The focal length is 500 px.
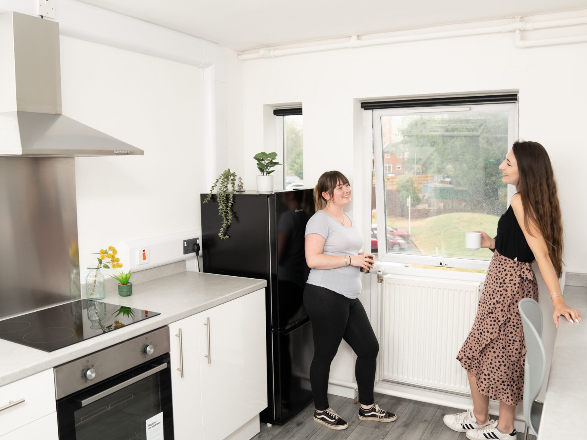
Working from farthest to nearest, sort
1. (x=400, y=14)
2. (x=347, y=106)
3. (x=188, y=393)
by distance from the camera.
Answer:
(x=347, y=106)
(x=400, y=14)
(x=188, y=393)

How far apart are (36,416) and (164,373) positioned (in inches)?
23.5

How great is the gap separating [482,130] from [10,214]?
2681 millimetres

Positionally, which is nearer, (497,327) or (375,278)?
(497,327)

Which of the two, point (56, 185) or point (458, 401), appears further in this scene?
point (458, 401)

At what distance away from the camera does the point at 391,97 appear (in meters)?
3.26

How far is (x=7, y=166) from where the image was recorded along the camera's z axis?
218cm

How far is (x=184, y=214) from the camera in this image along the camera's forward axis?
10.4ft

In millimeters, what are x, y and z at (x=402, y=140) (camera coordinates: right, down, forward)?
(743, -541, 3425)

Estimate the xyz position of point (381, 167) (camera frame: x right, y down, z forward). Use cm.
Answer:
(61, -37, 349)

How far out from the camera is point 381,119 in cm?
347

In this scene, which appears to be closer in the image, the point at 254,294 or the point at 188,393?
the point at 188,393

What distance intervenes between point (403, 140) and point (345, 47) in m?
0.73

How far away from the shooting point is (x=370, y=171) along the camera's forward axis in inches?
137

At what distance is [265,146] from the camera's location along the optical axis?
3663mm

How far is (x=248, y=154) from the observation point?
3701mm

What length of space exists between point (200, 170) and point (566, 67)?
2.23m

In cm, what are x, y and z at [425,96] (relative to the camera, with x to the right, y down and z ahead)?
(84, -79, 320)

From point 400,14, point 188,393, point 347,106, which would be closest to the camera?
point 188,393

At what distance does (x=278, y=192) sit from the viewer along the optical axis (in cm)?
292

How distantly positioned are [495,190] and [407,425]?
5.09 ft

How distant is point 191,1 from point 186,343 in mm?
1673

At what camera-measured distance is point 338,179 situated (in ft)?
9.73
